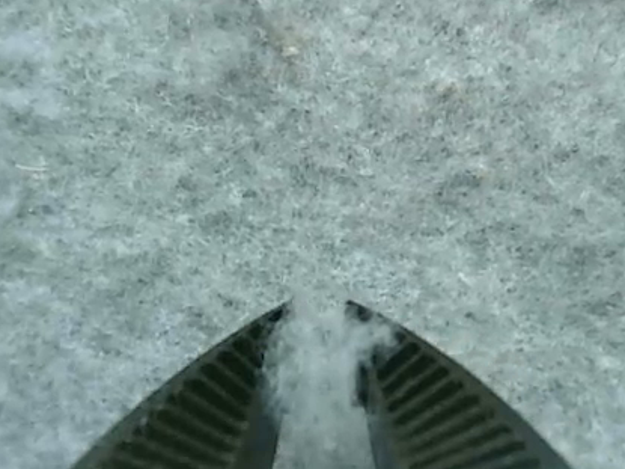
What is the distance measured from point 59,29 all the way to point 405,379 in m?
0.103

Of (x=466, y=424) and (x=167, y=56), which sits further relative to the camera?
(x=167, y=56)

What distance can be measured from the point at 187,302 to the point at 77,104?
0.158 ft

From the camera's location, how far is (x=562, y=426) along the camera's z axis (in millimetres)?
134

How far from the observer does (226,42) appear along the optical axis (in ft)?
0.476

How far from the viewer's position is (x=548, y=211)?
13.8 cm

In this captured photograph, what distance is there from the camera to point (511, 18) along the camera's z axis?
142 mm

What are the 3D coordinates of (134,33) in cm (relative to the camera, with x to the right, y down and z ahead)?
(-3.8, -4.3, 14.7)

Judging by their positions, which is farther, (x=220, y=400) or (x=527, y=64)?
(x=527, y=64)

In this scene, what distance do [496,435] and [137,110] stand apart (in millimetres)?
97

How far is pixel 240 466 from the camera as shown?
3.77 inches

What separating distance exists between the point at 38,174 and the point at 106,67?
0.087 ft

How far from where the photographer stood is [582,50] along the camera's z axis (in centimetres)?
14.0

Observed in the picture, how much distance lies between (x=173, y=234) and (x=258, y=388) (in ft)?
0.147

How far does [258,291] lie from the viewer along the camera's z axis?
140 millimetres

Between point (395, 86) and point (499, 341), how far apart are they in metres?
0.057

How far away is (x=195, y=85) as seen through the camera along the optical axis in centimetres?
14.5

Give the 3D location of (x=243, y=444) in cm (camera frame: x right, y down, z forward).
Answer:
(-1.0, 3.0, 9.8)

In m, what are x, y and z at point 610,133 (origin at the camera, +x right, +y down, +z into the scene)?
(0.062, -0.021, 0.139)

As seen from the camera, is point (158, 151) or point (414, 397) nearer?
point (414, 397)

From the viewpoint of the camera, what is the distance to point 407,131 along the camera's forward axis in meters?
0.141
